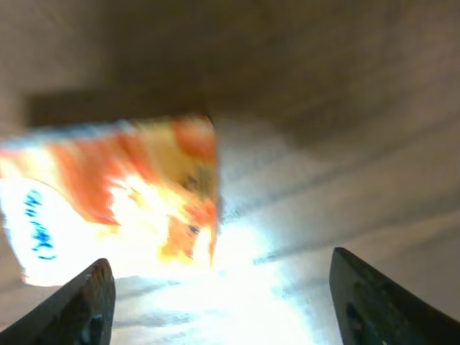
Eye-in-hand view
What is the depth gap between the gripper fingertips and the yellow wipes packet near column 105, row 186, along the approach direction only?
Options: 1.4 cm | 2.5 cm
2.5 cm
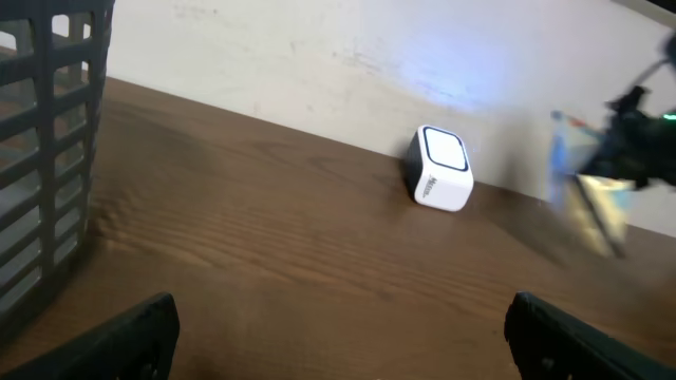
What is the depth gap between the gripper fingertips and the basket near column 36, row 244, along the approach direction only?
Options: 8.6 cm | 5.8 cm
8.6 cm
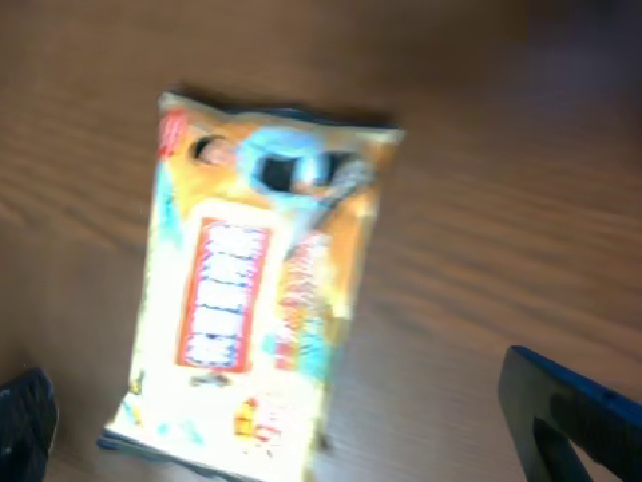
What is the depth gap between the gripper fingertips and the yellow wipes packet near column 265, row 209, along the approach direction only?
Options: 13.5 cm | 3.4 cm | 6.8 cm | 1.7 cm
13.5 cm
